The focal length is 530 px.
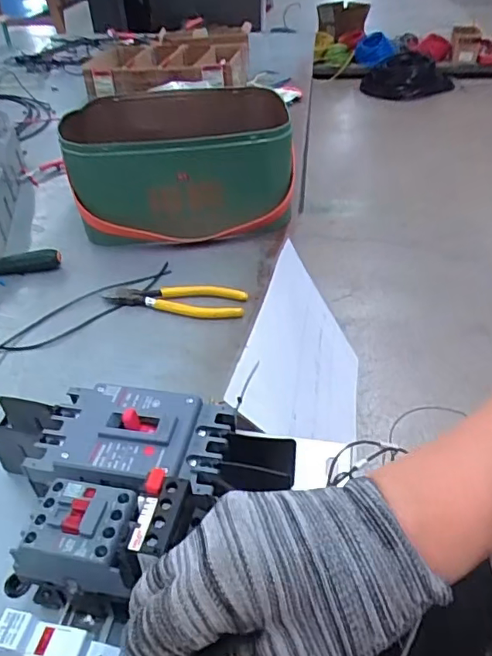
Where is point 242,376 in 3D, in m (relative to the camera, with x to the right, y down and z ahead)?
(-0.003, 0.042, 0.461)

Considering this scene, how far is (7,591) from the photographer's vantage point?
34.4 centimetres

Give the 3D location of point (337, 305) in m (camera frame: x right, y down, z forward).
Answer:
(0.272, -0.068, 1.562)

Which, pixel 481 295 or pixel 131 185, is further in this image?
pixel 481 295

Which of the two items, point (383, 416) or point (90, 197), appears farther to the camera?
point (383, 416)

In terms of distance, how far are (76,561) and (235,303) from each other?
35.1 cm

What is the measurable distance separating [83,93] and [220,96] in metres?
0.635

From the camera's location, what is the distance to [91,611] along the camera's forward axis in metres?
0.330

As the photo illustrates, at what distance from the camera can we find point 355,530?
0.689 ft

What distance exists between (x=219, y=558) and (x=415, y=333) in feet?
4.684

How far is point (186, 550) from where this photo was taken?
212mm

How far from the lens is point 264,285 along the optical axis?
0.620m

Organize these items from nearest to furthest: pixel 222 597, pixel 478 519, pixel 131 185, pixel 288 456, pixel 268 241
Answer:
pixel 222 597 → pixel 478 519 → pixel 288 456 → pixel 131 185 → pixel 268 241

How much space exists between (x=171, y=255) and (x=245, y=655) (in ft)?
1.738

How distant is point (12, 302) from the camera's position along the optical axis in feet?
2.012

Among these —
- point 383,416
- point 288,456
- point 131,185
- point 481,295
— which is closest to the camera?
point 288,456

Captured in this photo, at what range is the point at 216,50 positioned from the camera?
121.5 cm

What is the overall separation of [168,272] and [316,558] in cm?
48.7

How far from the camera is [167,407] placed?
1.226 feet

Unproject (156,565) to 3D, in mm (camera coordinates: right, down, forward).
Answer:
(-37, 99, 220)

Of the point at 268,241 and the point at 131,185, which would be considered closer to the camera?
the point at 131,185

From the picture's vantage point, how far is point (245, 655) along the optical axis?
0.653 feet

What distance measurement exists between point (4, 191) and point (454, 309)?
53.00 inches
